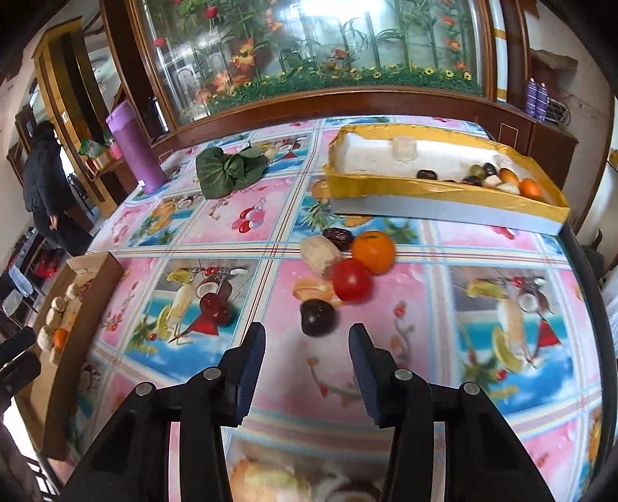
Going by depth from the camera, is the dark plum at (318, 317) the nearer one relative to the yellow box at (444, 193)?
yes

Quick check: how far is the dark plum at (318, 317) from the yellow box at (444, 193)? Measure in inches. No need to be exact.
about 6 inches

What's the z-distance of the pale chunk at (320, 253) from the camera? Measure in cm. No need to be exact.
about 18 centimeters

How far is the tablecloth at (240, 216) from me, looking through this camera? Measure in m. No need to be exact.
about 0.27 meters

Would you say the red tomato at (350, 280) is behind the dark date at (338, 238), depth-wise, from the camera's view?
no

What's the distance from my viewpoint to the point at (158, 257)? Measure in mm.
about 258 millimeters

